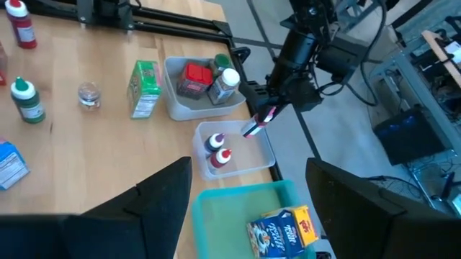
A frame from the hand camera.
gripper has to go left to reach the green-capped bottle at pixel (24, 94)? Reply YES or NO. YES.
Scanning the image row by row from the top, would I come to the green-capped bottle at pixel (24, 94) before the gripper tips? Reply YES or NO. YES.
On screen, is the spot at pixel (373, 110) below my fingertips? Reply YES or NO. NO.
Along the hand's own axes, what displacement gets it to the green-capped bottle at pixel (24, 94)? 0.334 meters left, 0.023 meters down and 0.264 meters forward.
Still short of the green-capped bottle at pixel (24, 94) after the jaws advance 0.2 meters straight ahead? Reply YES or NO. YES.
